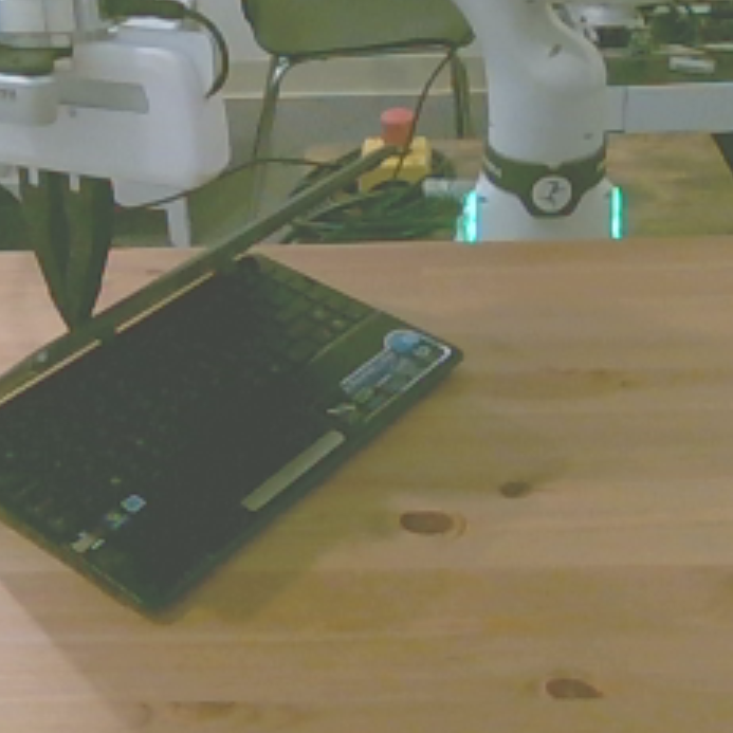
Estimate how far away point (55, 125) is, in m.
0.666
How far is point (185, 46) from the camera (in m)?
0.632
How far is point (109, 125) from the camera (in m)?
0.652
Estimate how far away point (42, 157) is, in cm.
67.8
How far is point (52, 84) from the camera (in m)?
0.660
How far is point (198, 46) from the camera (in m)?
0.630
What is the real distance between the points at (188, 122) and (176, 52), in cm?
3.5
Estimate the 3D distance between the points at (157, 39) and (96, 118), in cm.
5.7
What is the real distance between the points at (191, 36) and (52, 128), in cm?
9.8
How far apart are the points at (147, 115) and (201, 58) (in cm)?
4.1
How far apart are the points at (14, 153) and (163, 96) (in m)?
0.108
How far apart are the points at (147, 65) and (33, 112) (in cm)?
8.2
